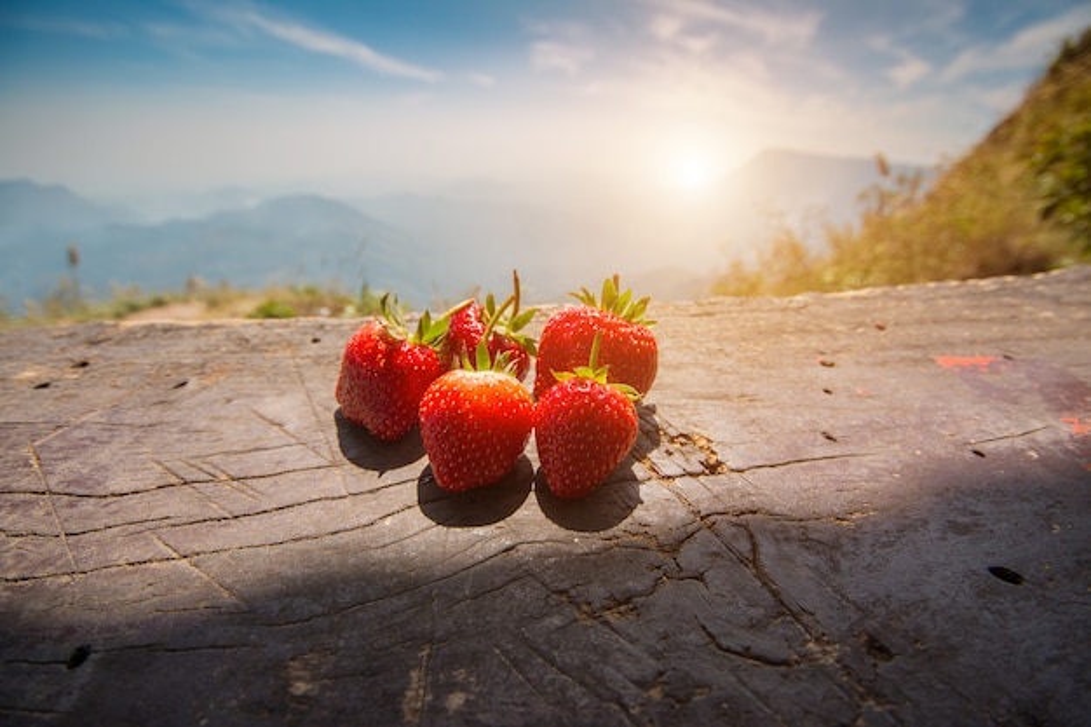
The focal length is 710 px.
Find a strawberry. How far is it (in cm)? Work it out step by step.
Position in the image: (584, 428)
Endpoints: (565, 497), (602, 333)
Apparent span = √((602 − 565)² + (497 − 333)²) = 168 px
Actual span ≈ 4.4 cm
Depth = focal length × actual span / apparent span = 710 × 4.4 / 168 = 18.6 cm
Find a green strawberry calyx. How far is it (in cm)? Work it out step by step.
Position in the image: (617, 302)
Endpoints: (570, 293), (654, 321)
Apparent span = √((654 − 570)² + (321 − 293)²) = 89 px
Actual span ≈ 2.9 cm
Depth = focal length × actual span / apparent span = 710 × 2.9 / 89 = 23.1 cm
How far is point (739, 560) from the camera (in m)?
0.177
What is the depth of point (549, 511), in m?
0.192
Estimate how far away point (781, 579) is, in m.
0.172
